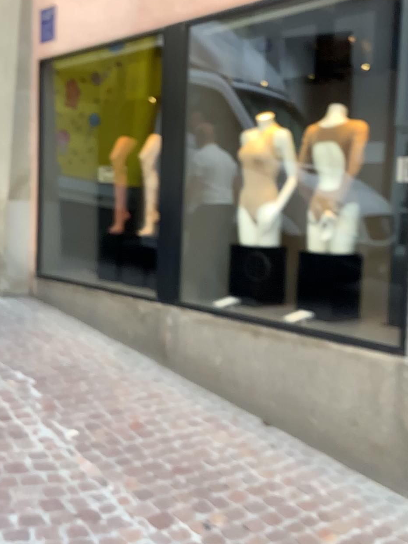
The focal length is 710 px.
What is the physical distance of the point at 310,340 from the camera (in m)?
3.79

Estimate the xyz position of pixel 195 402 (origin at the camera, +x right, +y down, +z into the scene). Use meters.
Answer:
(-0.05, 0.77, 4.21)

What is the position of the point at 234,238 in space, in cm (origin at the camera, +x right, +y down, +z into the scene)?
(21, -23, 481)

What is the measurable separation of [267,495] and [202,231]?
2103mm

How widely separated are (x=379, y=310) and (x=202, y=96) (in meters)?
1.82

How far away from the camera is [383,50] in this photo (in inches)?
168

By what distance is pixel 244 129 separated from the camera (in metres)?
4.65

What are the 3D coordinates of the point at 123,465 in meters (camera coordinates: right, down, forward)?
(-0.38, 0.90, 3.34)

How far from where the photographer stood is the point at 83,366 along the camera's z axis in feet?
15.2

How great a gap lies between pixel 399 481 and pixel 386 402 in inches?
14.5

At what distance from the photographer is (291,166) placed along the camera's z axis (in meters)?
4.63

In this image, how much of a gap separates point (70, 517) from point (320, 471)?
1.26 metres

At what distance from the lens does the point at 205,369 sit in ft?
14.6

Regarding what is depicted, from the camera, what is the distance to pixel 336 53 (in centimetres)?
442

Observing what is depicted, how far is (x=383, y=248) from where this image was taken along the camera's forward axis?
14.1ft

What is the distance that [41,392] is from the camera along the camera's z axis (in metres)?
4.11
